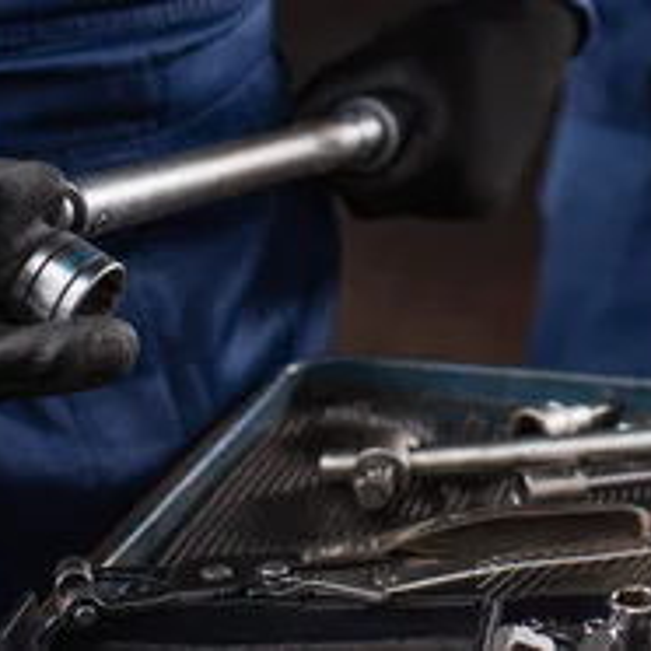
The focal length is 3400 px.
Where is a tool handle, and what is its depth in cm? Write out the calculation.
Pixel: (236, 166)
Edges: (64, 225), (397, 124)
Apparent size = sqrt((397 - 64)**2 + (225 - 124)**2) = 348 px
Physical size ~ 13.2 cm
Distance = focal length * physical size / apparent size = 3400 * 13.2 / 348 = 129.0 cm
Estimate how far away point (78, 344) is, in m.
1.066
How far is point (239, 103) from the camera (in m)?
1.354
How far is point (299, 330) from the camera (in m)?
1.427
